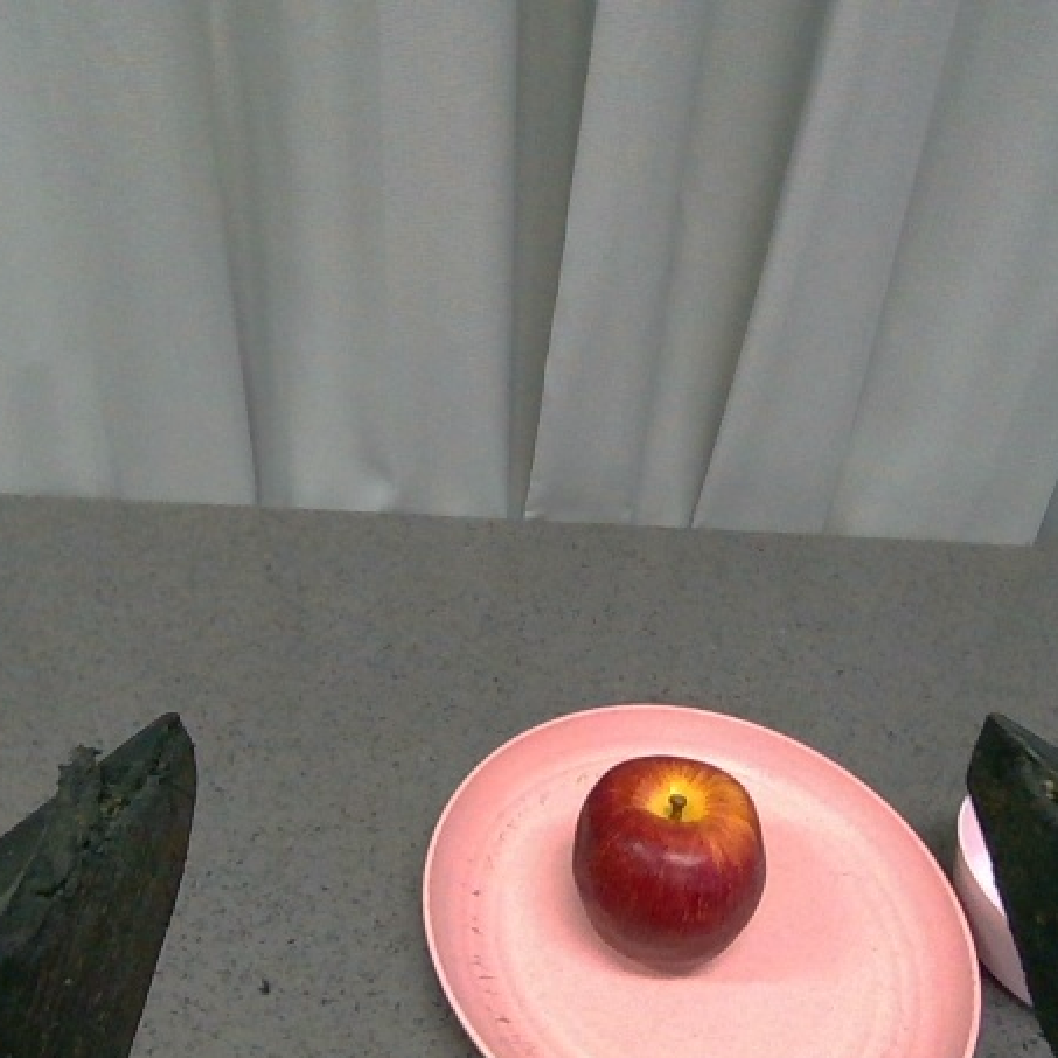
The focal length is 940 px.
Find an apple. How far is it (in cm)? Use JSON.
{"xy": [666, 853], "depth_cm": 35.1}
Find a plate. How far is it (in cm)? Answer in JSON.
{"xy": [839, 1010], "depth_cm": 37.5}
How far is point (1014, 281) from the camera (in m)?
0.602
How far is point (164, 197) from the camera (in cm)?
57.8
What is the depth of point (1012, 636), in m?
0.614
